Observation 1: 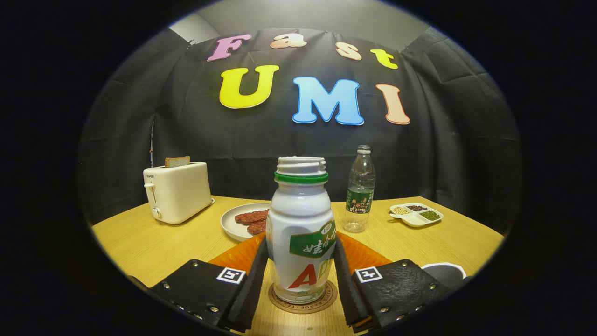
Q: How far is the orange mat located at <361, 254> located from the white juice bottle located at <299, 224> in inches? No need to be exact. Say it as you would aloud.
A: two inches
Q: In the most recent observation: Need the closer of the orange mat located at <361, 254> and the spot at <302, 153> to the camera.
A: the orange mat located at <361, 254>
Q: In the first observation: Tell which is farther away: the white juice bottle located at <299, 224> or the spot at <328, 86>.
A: the spot at <328, 86>
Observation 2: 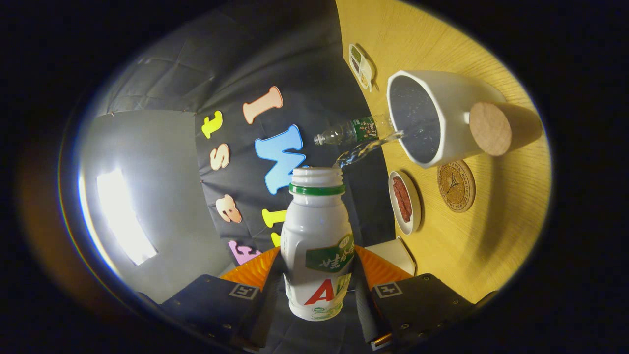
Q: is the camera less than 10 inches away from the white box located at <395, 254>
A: no
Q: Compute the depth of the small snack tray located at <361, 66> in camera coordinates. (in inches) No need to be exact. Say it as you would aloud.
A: fourteen inches
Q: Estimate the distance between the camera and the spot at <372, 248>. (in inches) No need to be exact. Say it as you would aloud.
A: twenty-one inches
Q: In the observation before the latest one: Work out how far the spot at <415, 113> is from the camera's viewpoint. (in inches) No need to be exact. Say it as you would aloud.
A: twenty-six inches
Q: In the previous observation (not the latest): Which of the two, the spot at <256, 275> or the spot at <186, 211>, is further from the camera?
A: the spot at <186, 211>
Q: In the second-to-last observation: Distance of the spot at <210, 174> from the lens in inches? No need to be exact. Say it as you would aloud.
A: twenty-six inches
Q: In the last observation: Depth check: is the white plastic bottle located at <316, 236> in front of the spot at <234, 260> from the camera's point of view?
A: yes
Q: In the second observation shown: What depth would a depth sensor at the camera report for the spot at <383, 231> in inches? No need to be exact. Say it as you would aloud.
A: thirty inches
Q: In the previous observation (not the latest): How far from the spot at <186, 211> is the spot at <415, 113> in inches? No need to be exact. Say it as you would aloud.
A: forty-six inches
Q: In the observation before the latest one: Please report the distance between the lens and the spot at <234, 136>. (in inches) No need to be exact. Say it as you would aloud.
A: twenty-five inches
